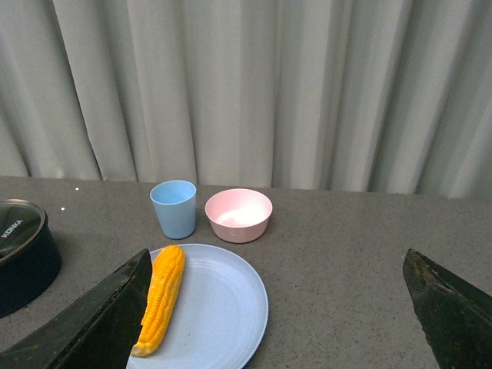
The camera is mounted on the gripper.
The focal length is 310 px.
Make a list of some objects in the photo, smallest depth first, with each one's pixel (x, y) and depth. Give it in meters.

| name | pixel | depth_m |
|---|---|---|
| white plate | [219, 317] | 0.397 |
| black pot | [31, 260] | 0.408 |
| yellow corn cob | [168, 266] | 0.417 |
| blue cup | [174, 202] | 0.556 |
| pink bowl | [237, 215] | 0.593 |
| gray curtain | [390, 96] | 0.601 |

